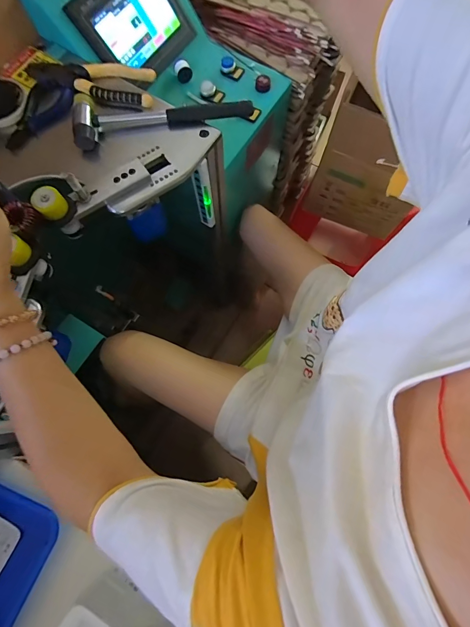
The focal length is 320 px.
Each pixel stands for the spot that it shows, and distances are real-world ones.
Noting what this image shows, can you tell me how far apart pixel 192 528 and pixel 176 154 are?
0.462 meters

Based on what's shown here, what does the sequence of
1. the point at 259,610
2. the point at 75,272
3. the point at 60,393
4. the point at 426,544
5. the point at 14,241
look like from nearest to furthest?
the point at 426,544 → the point at 259,610 → the point at 60,393 → the point at 14,241 → the point at 75,272

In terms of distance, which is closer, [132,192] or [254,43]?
[132,192]

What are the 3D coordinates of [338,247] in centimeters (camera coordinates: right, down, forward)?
(39.8, -25.2, 123.5)

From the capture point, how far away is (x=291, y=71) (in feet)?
2.171

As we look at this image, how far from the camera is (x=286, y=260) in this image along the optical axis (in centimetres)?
75.5

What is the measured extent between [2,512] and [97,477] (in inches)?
11.88

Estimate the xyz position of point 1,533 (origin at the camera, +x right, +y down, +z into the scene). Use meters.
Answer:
(-0.314, 0.295, 0.434)

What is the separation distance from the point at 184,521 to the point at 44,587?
371mm

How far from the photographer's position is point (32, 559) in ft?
1.402

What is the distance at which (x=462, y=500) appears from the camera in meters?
0.152

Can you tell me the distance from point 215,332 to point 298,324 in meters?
0.631

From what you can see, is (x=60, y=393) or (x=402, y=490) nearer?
(x=402, y=490)

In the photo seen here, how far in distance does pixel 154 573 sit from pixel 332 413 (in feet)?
0.551

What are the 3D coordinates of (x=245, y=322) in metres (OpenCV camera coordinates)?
(0.041, 0.034, 1.245)

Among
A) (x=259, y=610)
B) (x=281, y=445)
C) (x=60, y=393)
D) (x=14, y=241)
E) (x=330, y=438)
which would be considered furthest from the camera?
(x=14, y=241)

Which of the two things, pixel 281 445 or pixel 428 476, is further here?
pixel 281 445

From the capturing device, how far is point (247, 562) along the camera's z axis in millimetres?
201

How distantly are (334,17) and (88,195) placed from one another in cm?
34.6

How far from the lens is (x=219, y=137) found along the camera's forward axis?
0.489 metres

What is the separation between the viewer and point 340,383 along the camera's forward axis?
10.46 inches

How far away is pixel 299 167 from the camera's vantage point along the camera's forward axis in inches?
42.45

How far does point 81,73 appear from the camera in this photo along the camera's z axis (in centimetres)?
50.1
